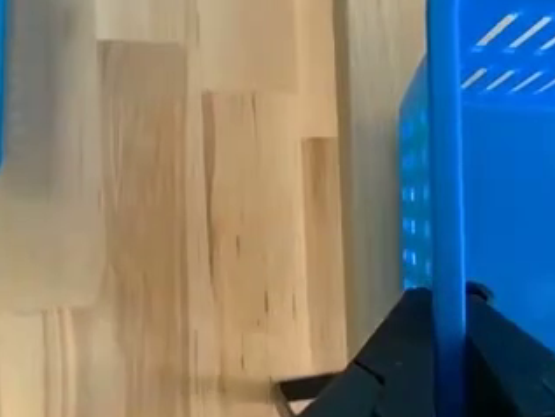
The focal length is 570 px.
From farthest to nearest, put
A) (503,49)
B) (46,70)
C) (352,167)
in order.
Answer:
(46,70), (352,167), (503,49)

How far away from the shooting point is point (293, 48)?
29.1cm

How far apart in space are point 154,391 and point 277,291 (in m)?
0.072

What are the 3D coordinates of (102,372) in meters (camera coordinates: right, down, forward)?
(-0.077, 0.074, 0.274)

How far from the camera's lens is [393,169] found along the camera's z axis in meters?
0.144

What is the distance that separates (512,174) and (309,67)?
157mm

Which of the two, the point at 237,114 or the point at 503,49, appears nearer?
the point at 503,49

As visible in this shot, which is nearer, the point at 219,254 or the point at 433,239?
the point at 433,239

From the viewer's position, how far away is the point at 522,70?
0.128 meters

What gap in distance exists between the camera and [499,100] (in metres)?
0.153

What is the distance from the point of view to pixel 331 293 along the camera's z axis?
29.4 cm

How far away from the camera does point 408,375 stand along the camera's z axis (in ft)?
0.225

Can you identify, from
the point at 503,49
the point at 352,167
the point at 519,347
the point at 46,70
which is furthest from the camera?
the point at 46,70

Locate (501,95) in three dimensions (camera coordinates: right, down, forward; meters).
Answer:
(0.061, -0.031, 0.147)

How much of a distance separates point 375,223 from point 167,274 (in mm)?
158

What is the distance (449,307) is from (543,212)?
0.095 m

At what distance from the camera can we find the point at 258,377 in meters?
0.287

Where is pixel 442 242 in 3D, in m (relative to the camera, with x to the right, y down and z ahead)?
(0.024, 0.005, 0.081)

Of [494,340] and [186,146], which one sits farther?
[186,146]

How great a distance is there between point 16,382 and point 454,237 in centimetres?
24.2

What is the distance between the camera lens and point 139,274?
0.277 meters

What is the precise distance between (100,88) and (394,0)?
170 mm

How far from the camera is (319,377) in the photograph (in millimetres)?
292
